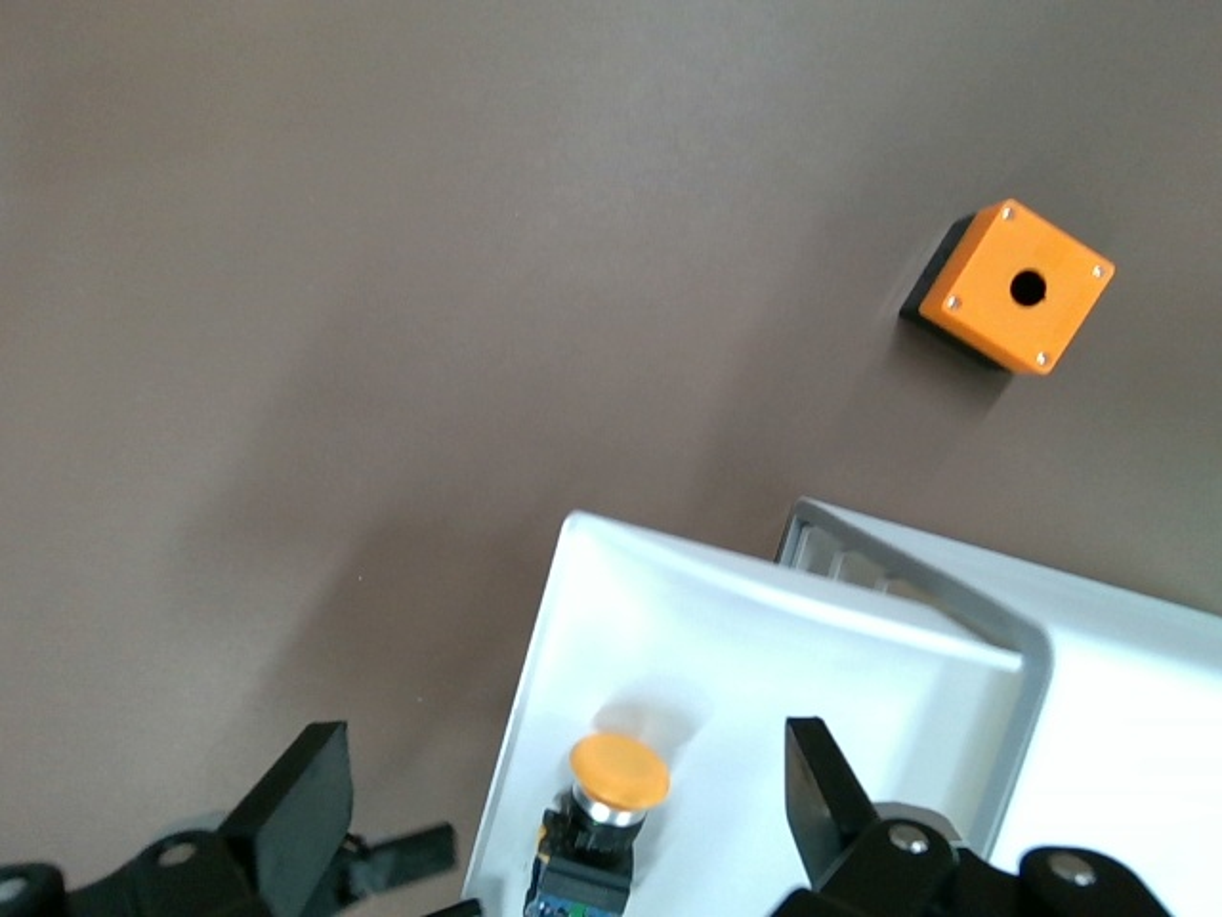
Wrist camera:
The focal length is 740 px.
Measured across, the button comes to 3.8 cm.
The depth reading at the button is 26.2 cm.
